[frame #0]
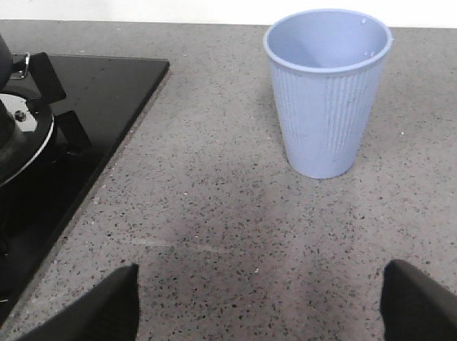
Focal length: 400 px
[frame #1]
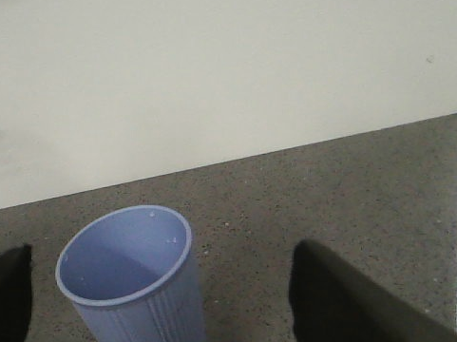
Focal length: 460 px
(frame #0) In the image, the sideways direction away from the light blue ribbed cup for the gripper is left.
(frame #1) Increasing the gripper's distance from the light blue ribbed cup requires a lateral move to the right.
